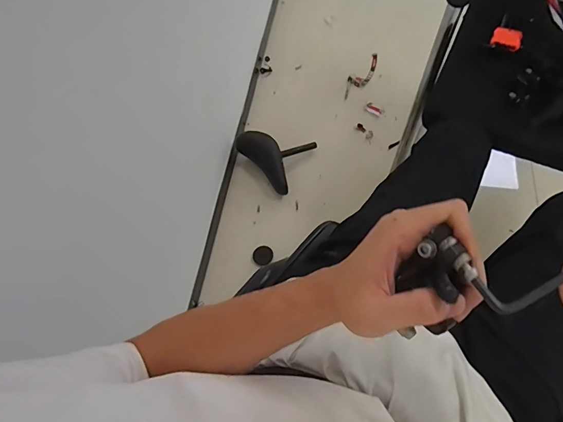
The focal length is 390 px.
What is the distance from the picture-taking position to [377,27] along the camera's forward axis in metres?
1.393

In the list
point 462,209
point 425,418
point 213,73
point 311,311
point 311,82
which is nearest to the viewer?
point 462,209

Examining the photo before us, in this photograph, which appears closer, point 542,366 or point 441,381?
point 441,381

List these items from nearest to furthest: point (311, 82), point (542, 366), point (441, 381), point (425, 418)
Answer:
1. point (425, 418)
2. point (441, 381)
3. point (542, 366)
4. point (311, 82)

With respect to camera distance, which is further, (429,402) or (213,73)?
(213,73)

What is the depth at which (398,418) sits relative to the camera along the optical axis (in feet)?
1.092

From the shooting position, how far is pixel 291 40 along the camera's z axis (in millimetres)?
1430

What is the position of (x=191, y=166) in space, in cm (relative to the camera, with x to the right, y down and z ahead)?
(-21.3, -10.9, 95.0)

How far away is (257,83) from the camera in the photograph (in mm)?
1338

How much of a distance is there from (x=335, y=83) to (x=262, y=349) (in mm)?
1149

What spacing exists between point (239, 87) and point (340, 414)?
1084 mm

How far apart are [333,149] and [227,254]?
1.507 feet

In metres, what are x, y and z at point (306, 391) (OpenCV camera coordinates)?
(0.022, 0.150, 0.326)

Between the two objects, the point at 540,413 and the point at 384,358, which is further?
the point at 540,413

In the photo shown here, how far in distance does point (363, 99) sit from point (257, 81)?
0.371 meters

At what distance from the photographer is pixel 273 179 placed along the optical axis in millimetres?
1130

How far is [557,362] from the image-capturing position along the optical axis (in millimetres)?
414

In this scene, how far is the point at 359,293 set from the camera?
0.236 meters

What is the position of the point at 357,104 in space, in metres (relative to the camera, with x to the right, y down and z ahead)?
(0.259, -0.360, 1.281)

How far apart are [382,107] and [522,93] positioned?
615mm

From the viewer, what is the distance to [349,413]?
31.3 cm

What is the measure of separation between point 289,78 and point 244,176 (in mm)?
426

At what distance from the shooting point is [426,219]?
0.235 metres
